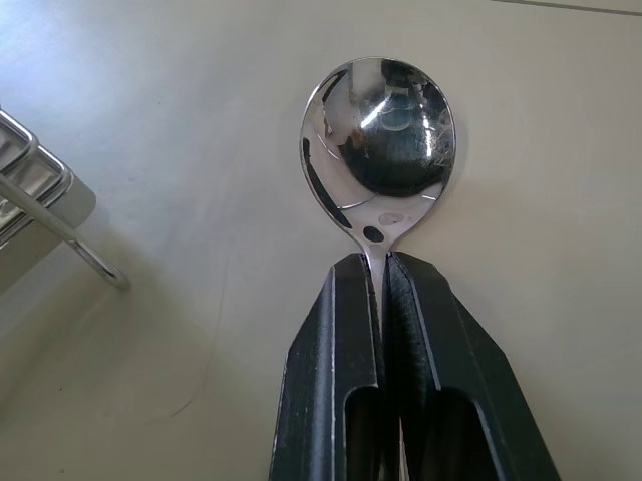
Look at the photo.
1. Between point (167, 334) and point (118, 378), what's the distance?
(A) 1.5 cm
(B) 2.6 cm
A
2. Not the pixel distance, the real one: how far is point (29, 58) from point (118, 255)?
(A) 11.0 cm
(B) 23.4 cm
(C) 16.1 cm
A
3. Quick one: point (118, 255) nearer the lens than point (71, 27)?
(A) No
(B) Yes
B
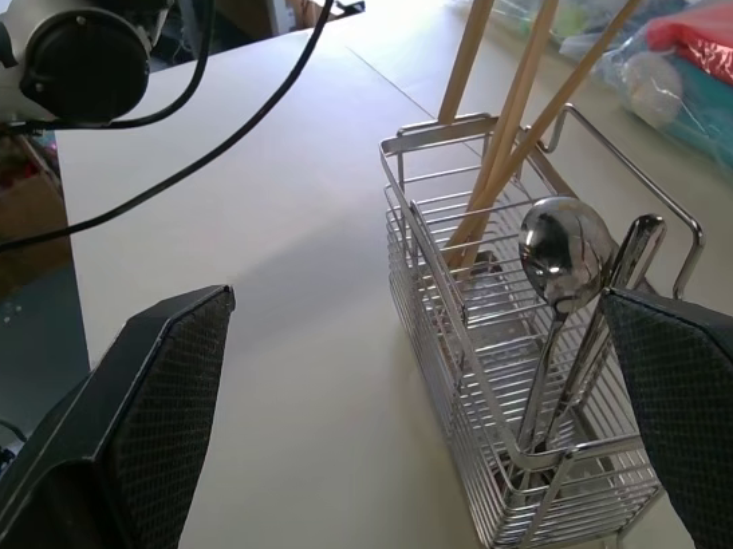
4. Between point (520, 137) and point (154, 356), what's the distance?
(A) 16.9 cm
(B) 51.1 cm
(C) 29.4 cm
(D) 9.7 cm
C
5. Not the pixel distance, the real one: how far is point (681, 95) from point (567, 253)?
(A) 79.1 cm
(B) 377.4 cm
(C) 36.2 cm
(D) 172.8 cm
C
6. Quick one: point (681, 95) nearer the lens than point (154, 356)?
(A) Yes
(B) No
B
